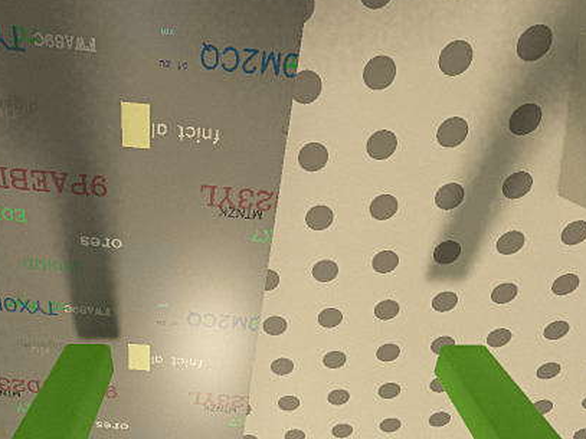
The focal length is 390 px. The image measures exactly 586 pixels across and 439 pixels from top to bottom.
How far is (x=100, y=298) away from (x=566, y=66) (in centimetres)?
13.9

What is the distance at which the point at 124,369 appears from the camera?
11.7 cm

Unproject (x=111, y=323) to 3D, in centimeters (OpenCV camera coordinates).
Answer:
(-5.5, 3.1, 10.9)

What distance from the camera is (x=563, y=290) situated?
0.141m

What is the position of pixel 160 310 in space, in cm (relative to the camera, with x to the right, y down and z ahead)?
(-3.9, 2.7, 10.9)

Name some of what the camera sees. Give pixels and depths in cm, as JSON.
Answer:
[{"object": "book", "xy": [36, 159], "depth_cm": 8.7}]

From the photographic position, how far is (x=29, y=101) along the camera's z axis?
81 millimetres

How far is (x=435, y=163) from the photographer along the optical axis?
4.59 inches

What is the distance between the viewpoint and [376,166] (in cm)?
11.5

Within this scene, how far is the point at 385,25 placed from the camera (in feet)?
0.326

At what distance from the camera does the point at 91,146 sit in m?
0.088

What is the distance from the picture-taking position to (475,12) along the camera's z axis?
0.333 ft
